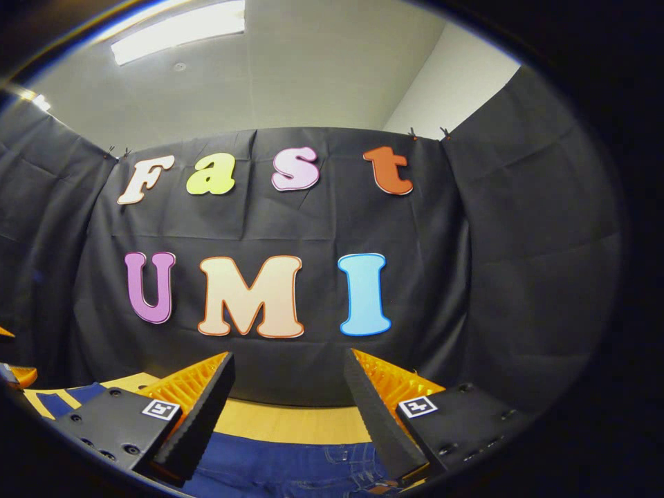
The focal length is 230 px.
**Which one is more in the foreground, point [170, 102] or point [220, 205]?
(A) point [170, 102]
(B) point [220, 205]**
B

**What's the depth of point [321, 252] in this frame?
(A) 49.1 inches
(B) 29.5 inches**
B

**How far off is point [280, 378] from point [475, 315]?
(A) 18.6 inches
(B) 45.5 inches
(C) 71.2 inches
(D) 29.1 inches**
D

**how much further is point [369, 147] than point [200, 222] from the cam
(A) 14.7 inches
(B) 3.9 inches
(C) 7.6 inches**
C

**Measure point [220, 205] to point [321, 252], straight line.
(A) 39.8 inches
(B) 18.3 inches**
B

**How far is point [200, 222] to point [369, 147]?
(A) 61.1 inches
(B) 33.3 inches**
B

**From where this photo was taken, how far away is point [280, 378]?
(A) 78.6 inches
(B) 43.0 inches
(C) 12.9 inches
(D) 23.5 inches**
D

